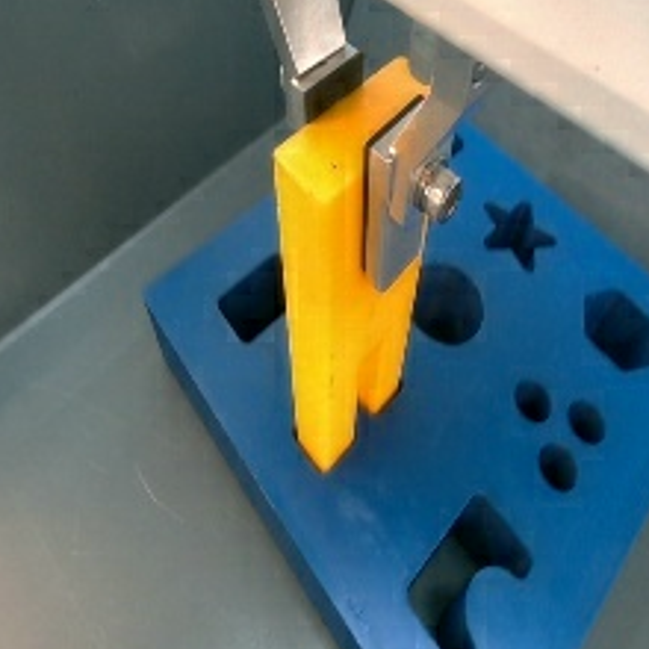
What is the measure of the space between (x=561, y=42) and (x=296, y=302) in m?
0.10

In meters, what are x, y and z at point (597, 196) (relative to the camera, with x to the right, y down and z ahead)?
(0.192, -0.068, 0.315)

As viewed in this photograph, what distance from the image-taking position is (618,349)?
270mm

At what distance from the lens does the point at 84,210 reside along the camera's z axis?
0.977 feet

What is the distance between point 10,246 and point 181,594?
0.599 feet

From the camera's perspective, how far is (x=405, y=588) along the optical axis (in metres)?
0.18

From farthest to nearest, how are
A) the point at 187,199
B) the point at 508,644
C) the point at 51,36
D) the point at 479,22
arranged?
the point at 187,199, the point at 51,36, the point at 508,644, the point at 479,22

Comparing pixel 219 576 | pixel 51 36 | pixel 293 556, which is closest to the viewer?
pixel 293 556

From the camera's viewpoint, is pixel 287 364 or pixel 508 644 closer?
pixel 508 644

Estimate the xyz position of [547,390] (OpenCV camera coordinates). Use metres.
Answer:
(0.111, 0.025, 0.225)

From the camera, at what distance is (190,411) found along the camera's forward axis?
0.27 metres

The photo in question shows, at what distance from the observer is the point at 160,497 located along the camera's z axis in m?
0.25

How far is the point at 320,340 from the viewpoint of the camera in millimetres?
155

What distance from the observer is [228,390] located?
0.721 feet

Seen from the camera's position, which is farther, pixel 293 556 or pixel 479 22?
pixel 293 556

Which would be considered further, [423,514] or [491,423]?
[491,423]

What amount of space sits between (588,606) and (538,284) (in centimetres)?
12.7

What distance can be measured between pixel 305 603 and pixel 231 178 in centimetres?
23.7

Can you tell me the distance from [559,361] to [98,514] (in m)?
0.25

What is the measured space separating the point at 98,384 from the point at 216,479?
0.09 metres

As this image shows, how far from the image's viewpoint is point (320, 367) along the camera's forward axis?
16.5 cm

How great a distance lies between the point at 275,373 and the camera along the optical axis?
22.5 centimetres

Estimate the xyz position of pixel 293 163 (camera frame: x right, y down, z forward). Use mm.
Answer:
(-8, -32, 122)
